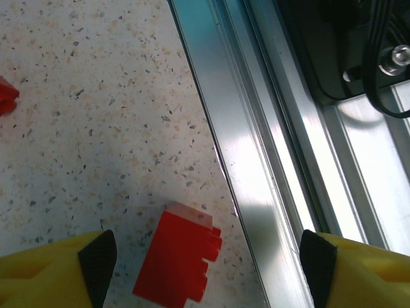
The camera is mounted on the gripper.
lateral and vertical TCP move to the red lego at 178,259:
left by 1.1 cm, then down by 0.3 cm
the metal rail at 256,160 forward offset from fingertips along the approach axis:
4.3 cm
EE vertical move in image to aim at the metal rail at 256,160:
up
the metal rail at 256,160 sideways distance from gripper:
right by 2.4 cm
